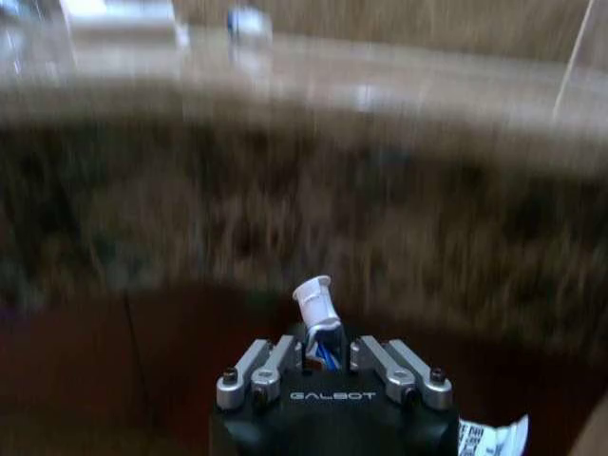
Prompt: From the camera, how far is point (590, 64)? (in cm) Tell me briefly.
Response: I'd say 51.1 cm.

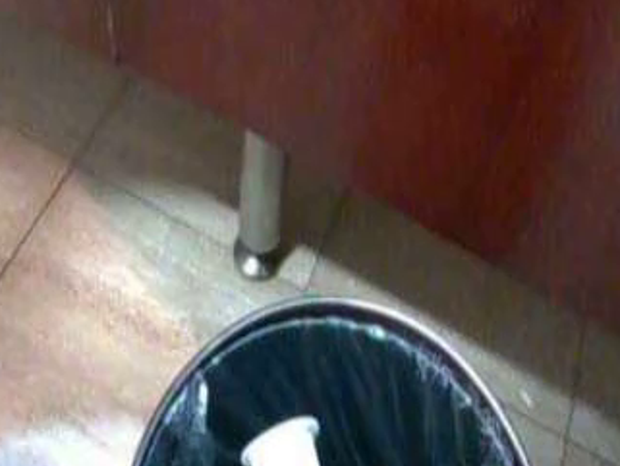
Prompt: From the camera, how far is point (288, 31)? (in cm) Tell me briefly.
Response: I'd say 44.6 cm.

